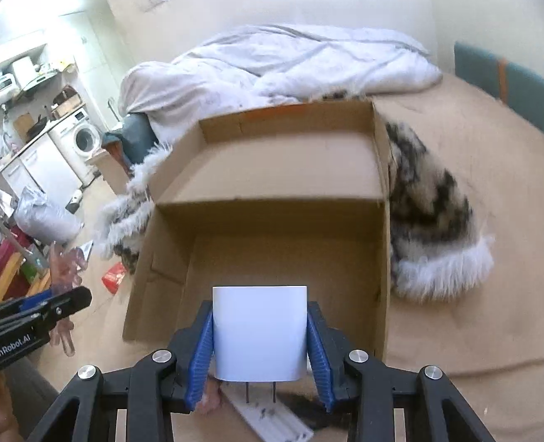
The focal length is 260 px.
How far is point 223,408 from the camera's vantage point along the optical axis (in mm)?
241

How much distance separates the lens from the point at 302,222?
30.3 centimetres

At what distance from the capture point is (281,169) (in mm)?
306

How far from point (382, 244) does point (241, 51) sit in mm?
1299

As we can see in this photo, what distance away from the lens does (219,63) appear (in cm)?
112.2

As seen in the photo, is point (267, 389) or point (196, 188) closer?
point (267, 389)

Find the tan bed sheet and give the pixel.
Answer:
(492, 330)

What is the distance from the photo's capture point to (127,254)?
0.408 metres

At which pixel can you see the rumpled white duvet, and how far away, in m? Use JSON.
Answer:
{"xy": [284, 63], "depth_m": 1.019}

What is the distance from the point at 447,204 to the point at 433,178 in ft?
0.132

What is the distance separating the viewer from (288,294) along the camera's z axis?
0.101m

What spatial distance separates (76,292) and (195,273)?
0.223 m

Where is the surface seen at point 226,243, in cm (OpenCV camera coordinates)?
(-6.9, 3.3, 37.9)

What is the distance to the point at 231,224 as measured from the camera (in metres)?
0.338

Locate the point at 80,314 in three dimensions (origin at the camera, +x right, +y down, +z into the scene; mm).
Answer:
(-1011, 473, 1005)

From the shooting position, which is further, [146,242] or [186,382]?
[146,242]

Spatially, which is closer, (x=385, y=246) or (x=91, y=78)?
(x=385, y=246)

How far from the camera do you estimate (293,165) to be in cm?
30.7

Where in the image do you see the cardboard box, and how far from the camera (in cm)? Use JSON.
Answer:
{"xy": [275, 222], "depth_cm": 31.4}

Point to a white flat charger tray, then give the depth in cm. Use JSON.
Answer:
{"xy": [275, 430], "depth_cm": 20.4}

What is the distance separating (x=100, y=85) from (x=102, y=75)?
196 millimetres

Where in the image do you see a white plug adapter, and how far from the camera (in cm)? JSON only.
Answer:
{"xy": [261, 334], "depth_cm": 9.3}
